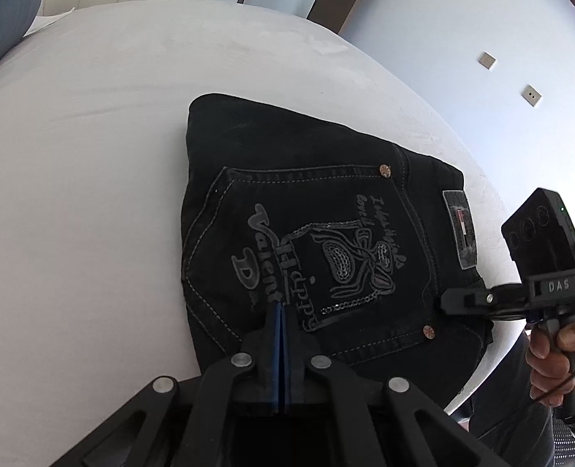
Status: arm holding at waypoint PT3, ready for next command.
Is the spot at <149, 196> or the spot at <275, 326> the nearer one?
the spot at <275, 326>
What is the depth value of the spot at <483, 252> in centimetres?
31.4 centimetres
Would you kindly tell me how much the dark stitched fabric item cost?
I'm sorry, but I can't tell its price from the photo.
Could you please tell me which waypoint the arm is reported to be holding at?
The arm is reported to be holding at waypoint PT3.
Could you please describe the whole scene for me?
A dark piece of fabric with visible stitching and decorative lettering lies bunched or folded on a pale surface. A black gripper reaches in from the bottom of the view, and a hand is visible at the right beside another black device with silvery tips. Two small square plates can be seen on the pale background at the upper right.
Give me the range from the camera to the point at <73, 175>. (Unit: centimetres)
15.0 centimetres
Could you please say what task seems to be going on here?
It looks like a dark fabric item is being handled, and perhaps folded, with grippers.
